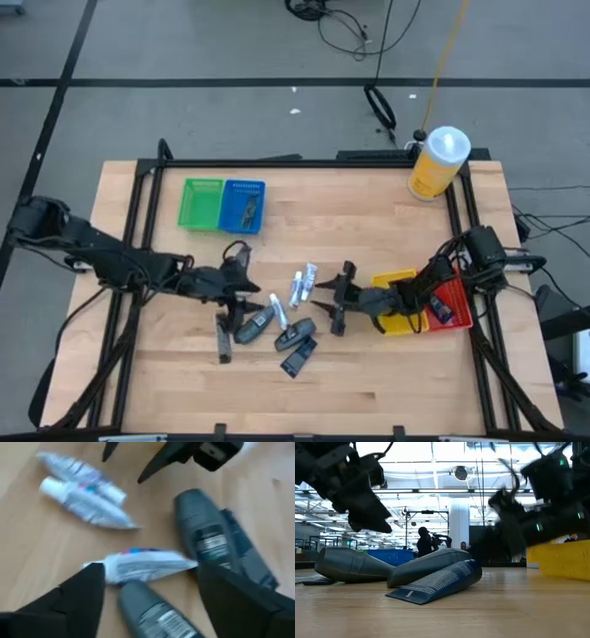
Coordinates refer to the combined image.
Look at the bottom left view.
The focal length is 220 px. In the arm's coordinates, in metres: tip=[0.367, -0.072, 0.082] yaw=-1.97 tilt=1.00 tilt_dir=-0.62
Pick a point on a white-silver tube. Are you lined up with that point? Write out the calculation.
White-silver tube: pixel (144, 564)
Where the gripper would land if lowered straight down: (108, 610)
Error right in the picture ≈ 0.022 m
Error up in the picture ≈ 0.032 m
Picture right, in the arm's axes = (cos(yaw), sin(yaw)) = (cos(-1.97), sin(-1.97)) = (-0.389, -0.921)
Picture up, in the arm's axes = (-sin(yaw), cos(yaw)) = (0.921, -0.389)
Move = error right × picture right + error up × picture up = 0.022 × (-0.389, -0.921) + 0.032 × (0.921, -0.389) = (0.021, -0.033) m
Goal = tip + move = (0.367, -0.072) + (0.021, -0.033) = (0.388, -0.105) m
Length of the move = √(0.021² + (-0.033)²) = 0.039 m
Lined up (within 0.02 m)? 0.039 ≥ 0.02, so no
